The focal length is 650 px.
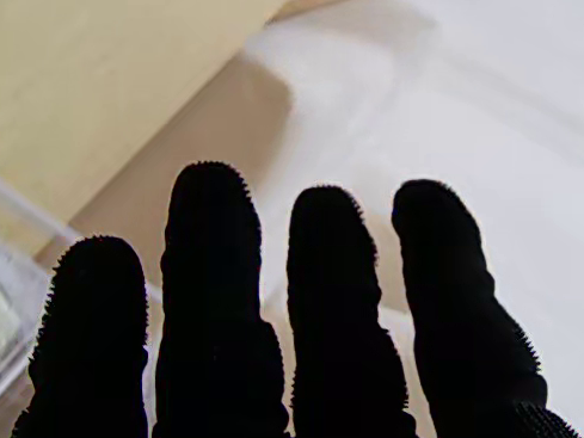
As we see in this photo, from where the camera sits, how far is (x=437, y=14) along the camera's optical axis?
28.89 inches

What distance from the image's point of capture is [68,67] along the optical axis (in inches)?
15.03

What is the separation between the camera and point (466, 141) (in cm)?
67.5

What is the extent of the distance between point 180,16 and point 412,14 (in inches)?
14.12

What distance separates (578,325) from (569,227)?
10.3 centimetres

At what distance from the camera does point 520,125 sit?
2.271ft

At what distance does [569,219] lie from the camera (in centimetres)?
65.8

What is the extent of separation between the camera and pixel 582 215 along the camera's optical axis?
660 millimetres

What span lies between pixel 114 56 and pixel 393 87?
0.348m

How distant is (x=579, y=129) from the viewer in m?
0.701

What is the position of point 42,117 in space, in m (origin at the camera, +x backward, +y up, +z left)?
(-0.395, 0.059, 0.136)

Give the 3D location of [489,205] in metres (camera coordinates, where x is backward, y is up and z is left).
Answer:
(-0.649, 0.012, -0.202)

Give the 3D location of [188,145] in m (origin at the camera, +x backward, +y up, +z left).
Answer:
(-0.618, 0.069, 0.090)

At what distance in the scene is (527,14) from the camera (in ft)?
2.474

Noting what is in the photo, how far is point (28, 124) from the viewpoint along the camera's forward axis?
389 millimetres

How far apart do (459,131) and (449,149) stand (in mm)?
27
